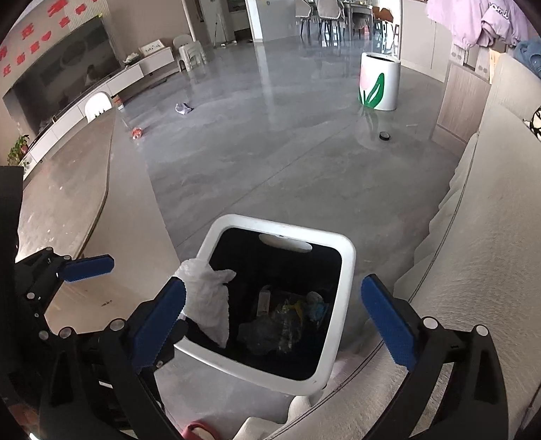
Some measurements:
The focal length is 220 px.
Q1. Give the depth of the small black disc located at column 384, row 136 relative to the camera. Answer in cm. Use a full sentence.
A1. The distance from the camera to the small black disc located at column 384, row 136 comes out to 80.9 cm.

Q2. Between the point at column 217, row 277 and the point at column 168, row 222, how much farther out is the latter (cm)? Use a full sentence.
A2. From the camera, the point at column 168, row 222 is more distant than the point at column 217, row 277 by 41.5 cm.

Q3. From the small black disc located at column 384, row 136, how far is the white flower-print bin located at column 379, row 81 (cm)? Use a full sentence.
A3. Measured in 3D, the distance from the small black disc located at column 384, row 136 to the white flower-print bin located at column 379, row 81 is 34.0 cm.

Q4. Has the point at column 260, row 51 got more than 100 cm of space between it and the camera? (yes/no)
A4. yes

Q5. At what distance from the camera does the white flower-print bin located at column 379, row 81 appear (cm)? Use a full sentence.
A5. In camera coordinates, the white flower-print bin located at column 379, row 81 has a depth of 82.8 cm.

Q6. Range to the point at column 182, row 174 (cm)? Use a full sentence.
A6. The distance from the camera to the point at column 182, row 174 is 85.1 cm.

